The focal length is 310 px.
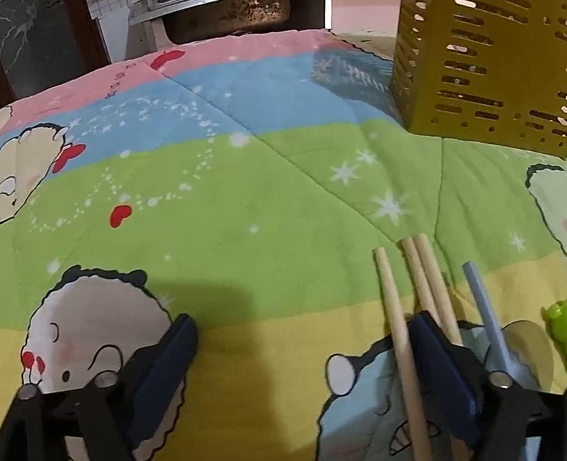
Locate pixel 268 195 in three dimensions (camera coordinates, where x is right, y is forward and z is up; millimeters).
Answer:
(-8, 152, 17)

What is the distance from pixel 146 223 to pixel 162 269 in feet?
0.10

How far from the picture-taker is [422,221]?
0.14 metres

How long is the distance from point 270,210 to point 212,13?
952 mm

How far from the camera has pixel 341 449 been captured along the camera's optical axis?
0.272ft

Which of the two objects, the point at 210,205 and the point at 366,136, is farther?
the point at 366,136

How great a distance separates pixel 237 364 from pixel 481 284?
3.80 inches

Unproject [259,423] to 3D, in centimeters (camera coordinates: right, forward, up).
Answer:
(-0.9, 9.1, -6.6)

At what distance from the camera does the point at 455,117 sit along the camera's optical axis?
169 mm

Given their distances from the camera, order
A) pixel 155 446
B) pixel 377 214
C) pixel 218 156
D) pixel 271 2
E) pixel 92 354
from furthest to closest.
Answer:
pixel 271 2 → pixel 218 156 → pixel 377 214 → pixel 92 354 → pixel 155 446

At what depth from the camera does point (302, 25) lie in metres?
0.92

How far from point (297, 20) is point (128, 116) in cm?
97.3

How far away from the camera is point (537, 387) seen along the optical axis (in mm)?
79

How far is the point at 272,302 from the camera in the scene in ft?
0.39

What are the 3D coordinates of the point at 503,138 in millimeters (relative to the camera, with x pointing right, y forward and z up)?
(155, 172, 66)

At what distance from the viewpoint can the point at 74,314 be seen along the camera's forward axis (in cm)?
11.8

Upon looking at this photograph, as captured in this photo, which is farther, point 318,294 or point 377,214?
point 377,214

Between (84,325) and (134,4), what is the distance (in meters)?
1.31

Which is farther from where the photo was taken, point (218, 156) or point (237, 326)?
point (218, 156)

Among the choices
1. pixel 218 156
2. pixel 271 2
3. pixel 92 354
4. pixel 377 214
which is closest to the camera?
pixel 92 354

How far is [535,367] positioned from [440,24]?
175mm

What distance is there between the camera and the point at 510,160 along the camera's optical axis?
159 mm

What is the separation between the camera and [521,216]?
131 millimetres
